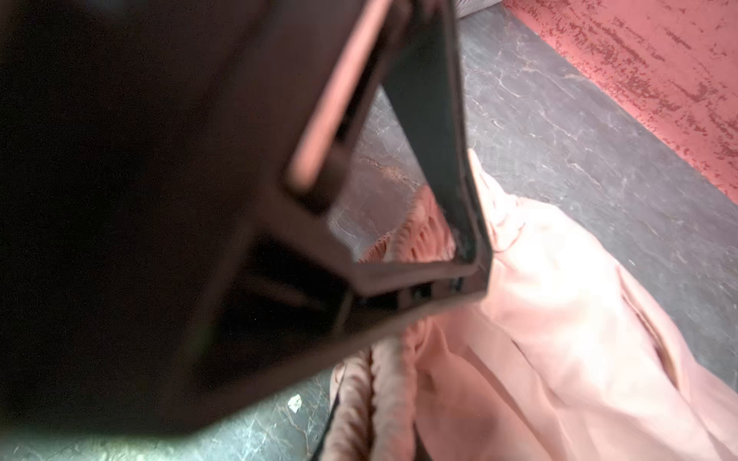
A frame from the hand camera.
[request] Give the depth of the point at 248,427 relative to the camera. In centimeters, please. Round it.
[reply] 13 centimeters
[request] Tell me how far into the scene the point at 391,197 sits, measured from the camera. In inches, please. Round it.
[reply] 8 inches
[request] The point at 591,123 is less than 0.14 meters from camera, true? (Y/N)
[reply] N
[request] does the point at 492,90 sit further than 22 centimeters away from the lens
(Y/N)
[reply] Y
